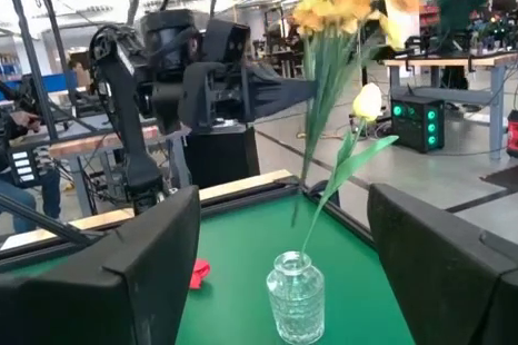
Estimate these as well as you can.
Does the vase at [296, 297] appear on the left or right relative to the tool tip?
Right.
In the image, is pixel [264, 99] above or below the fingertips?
Above.
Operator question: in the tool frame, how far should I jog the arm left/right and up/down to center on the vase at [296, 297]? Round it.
Right 5 cm / down 27 cm.
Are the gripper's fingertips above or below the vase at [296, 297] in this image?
Above.
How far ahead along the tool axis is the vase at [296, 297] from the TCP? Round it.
25 cm.
